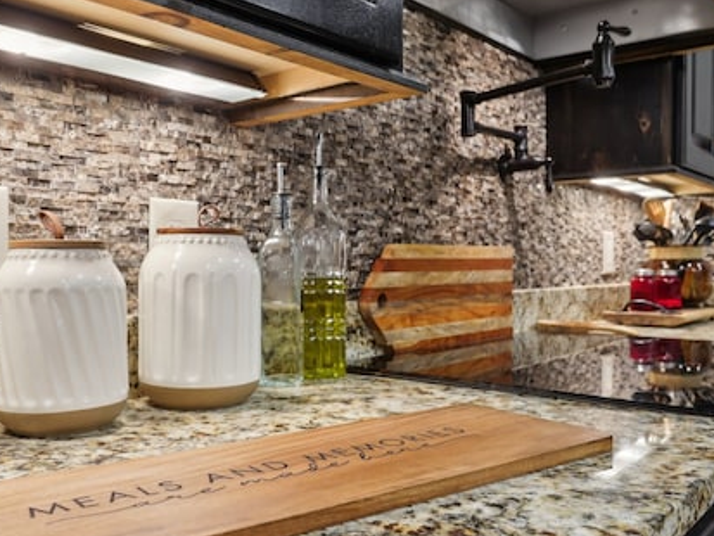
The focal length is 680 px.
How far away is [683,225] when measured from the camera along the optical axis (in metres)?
2.68

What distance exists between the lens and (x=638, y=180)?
2368mm

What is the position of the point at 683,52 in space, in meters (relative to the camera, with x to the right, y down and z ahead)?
(0.83, -0.55, 1.80)

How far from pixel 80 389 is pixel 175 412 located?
0.15 meters

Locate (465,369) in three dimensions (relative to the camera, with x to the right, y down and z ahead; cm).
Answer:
(18, 17, 118)

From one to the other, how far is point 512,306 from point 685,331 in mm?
617

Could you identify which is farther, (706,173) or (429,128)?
(706,173)

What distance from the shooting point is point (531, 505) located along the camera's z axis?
528 millimetres

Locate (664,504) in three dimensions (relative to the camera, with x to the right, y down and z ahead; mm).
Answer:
(231, 178, 537)

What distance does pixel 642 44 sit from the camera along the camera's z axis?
170 centimetres

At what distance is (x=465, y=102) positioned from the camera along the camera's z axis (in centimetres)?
164

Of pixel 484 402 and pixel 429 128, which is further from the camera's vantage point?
pixel 429 128

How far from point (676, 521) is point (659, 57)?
165cm

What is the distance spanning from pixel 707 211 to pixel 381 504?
7.74 ft

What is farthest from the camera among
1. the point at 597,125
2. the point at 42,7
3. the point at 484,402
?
the point at 597,125

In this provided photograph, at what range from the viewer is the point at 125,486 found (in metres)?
0.51

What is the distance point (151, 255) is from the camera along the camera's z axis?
816 millimetres

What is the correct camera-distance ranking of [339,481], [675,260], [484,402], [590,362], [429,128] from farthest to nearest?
[675,260], [429,128], [590,362], [484,402], [339,481]

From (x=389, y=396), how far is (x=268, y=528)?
489mm

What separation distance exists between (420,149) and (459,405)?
0.84 meters

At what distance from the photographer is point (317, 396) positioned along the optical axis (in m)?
0.91

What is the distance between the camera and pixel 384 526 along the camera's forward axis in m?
0.48

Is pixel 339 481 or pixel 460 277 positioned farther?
pixel 460 277
